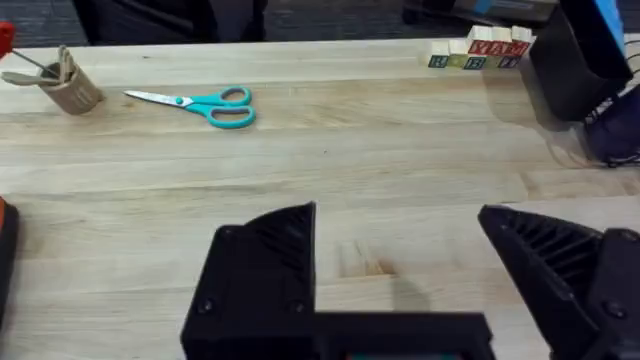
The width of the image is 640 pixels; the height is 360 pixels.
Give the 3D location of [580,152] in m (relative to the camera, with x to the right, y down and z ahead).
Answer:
(0.403, -0.048, 0.557)

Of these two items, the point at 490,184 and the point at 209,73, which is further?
the point at 209,73

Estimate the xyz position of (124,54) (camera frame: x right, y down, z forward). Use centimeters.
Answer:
(-32.4, -21.7, 61.2)

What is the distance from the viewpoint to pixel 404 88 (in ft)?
1.963

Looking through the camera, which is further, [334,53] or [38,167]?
[334,53]

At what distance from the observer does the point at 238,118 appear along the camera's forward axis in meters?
0.562

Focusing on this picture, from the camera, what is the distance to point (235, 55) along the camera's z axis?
24.32 inches

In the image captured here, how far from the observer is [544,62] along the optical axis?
1.812ft

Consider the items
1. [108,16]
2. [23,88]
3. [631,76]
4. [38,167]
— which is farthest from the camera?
[108,16]

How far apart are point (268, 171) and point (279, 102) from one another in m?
0.123

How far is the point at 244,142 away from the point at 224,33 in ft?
2.083

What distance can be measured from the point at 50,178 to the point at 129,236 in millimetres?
152

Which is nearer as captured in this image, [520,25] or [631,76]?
[631,76]

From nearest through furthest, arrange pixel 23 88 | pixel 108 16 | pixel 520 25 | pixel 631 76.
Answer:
pixel 631 76 < pixel 23 88 < pixel 108 16 < pixel 520 25

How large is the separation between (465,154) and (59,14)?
6.791 ft

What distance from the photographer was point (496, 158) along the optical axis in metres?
0.548

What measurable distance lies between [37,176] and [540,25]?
223.1 cm

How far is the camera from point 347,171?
53.1cm

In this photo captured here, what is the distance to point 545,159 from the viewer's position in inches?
21.63

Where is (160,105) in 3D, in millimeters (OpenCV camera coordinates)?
(-245, -122, 570)

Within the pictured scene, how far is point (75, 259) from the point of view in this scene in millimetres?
467

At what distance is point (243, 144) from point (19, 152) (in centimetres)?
32.3

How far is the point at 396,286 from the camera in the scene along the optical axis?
464mm
